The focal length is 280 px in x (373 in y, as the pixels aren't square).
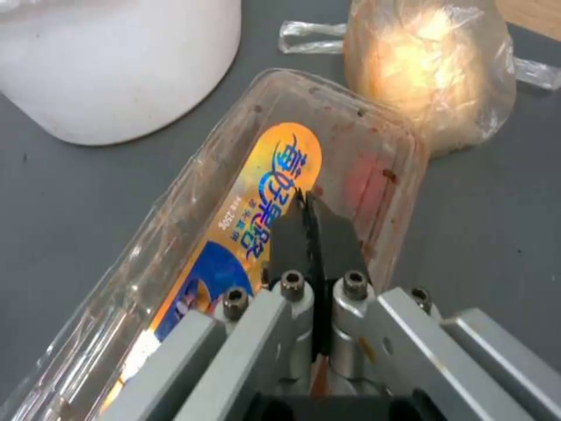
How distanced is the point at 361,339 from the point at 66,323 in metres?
0.161

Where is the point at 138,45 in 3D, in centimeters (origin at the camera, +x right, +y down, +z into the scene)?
(-8.4, -7.2, 16.5)

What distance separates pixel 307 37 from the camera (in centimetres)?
23.7

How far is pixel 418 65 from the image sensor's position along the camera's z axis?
0.524ft

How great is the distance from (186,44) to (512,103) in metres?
0.208

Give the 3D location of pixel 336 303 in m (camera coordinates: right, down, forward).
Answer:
(0.017, 0.021, 0.087)

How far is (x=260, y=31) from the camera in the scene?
25.4cm

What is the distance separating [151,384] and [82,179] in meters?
0.184

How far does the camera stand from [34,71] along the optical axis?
0.155 metres

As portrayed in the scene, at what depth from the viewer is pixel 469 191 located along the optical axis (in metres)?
0.169

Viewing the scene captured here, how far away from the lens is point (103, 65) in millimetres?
162

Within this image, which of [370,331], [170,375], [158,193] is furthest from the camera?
[158,193]

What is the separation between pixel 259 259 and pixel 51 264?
0.456 feet

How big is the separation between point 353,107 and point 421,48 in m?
0.043

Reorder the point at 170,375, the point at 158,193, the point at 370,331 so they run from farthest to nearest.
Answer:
1. the point at 158,193
2. the point at 370,331
3. the point at 170,375

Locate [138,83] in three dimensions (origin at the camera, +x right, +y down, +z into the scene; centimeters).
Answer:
(-9.1, -6.0, 18.0)

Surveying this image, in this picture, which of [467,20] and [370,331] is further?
[467,20]

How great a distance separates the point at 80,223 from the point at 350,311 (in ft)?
0.593

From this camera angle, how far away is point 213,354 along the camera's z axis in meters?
0.073

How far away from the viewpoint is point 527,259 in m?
0.149

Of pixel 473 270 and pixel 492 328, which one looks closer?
pixel 492 328

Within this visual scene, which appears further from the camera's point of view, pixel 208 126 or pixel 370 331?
pixel 208 126

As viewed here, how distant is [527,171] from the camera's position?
172mm
